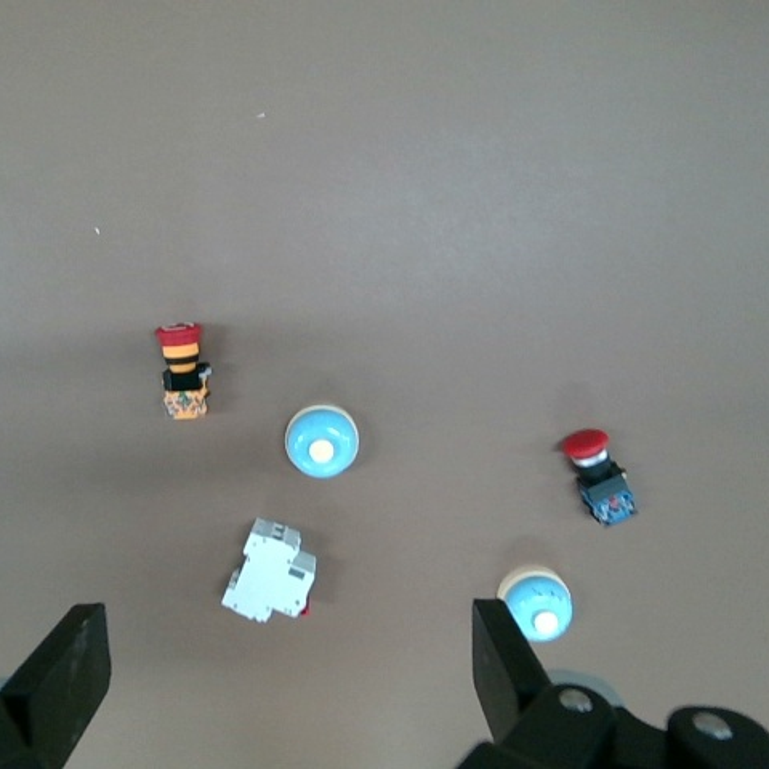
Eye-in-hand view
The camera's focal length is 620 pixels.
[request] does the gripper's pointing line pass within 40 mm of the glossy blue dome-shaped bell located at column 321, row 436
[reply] Yes
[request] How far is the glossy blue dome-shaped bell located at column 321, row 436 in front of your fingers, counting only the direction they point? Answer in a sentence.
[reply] The axial distance from the jaws to the glossy blue dome-shaped bell located at column 321, row 436 is 349 mm.
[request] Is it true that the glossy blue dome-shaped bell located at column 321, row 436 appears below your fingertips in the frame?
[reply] No.
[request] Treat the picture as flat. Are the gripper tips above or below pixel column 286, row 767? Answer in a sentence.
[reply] In the picture, the gripper tips are above pixel column 286, row 767.
